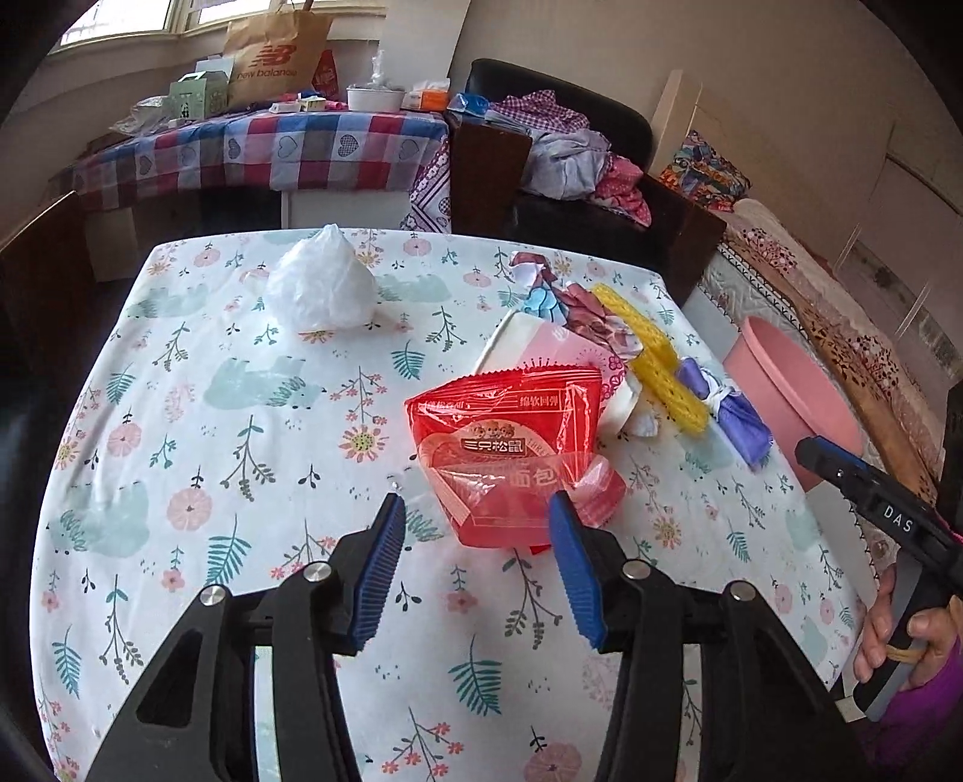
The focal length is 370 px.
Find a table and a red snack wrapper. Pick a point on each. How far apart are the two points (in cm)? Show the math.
Table: pixel (181, 421), depth ≈ 14.2 cm
Red snack wrapper: pixel (512, 458), depth ≈ 13.6 cm
Gap in the image plane ≈ 16.2 cm
Depth gap = 14.2 − 13.6 = 0.6 cm
Distance = √(gap in the image plane² + depth gap²) = √(16.2² + 0.6²) = 16.2 cm
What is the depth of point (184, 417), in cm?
14.5
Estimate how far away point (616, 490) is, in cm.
13.9
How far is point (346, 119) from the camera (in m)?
0.623
